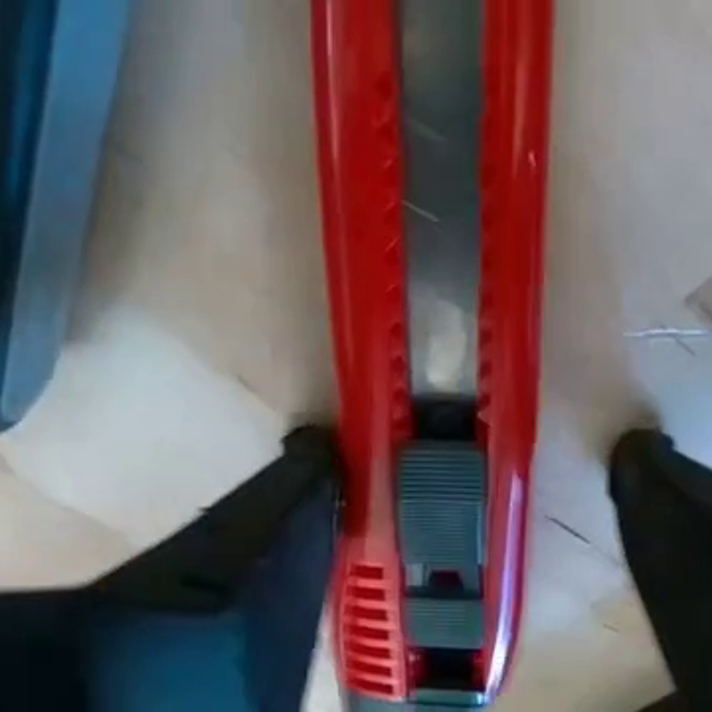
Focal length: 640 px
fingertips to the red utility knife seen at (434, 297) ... Left by 1.1 centimetres, then up by 3.3 centimetres, then back by 1.3 centimetres.
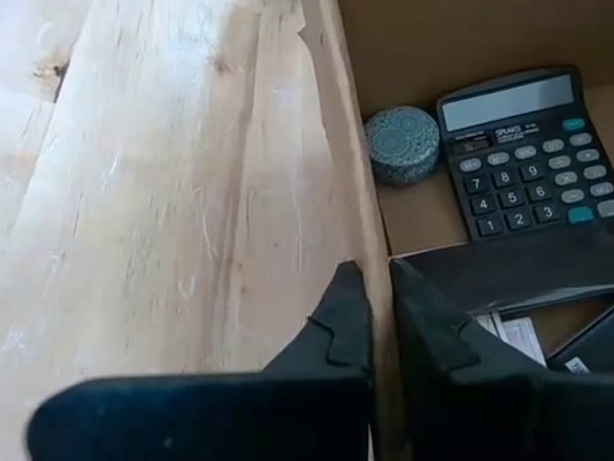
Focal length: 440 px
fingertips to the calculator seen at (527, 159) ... Right by 9.0 centimetres, then up by 0.5 centimetres, then forward by 13.4 centimetres.
